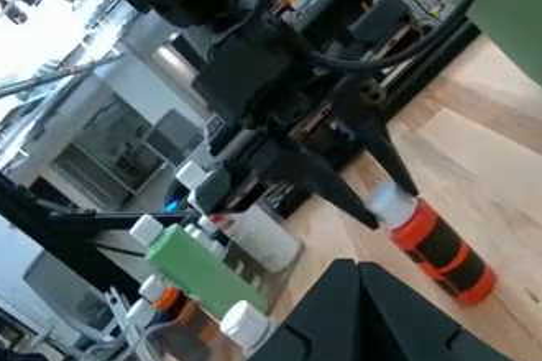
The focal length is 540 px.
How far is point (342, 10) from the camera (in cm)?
114.6
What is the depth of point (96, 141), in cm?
479.0
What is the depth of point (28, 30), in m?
4.438
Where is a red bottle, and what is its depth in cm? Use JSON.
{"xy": [442, 251], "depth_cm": 33.7}
